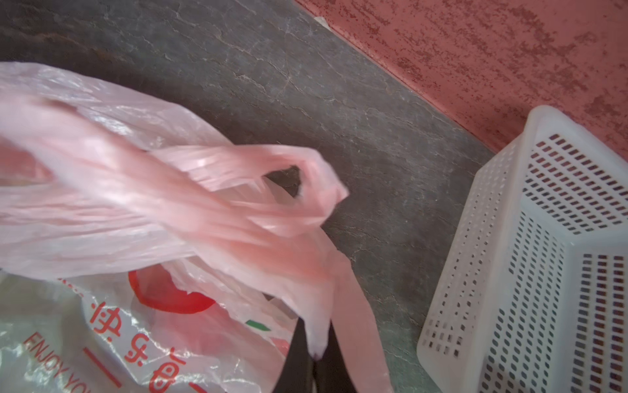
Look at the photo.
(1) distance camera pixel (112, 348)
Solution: Approx. 15.5 centimetres.
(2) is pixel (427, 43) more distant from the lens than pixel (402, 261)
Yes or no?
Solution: Yes.
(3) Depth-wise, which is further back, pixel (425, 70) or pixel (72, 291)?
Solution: Pixel (425, 70).
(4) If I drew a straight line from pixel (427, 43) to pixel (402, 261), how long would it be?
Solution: Approx. 30.1 centimetres.
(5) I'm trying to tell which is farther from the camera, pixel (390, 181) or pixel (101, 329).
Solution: Pixel (390, 181).
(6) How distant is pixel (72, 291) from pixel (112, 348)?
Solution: Approx. 4.6 centimetres.
